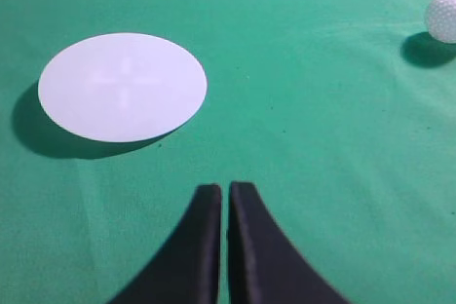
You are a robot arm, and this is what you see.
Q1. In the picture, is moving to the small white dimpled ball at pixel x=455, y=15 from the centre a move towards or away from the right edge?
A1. Towards

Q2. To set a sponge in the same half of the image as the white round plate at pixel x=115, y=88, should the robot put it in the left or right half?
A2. Left

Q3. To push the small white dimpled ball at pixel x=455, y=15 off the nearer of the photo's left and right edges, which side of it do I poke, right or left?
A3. Left

